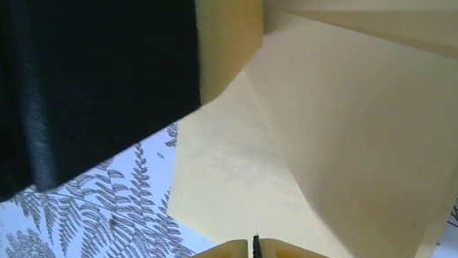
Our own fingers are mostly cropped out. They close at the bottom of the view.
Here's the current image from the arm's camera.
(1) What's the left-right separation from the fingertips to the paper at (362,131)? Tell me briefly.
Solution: I'd say 3.2 centimeters right.
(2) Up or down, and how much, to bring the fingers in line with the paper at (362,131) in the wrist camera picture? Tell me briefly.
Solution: Moving 2.6 centimeters up aligns it.
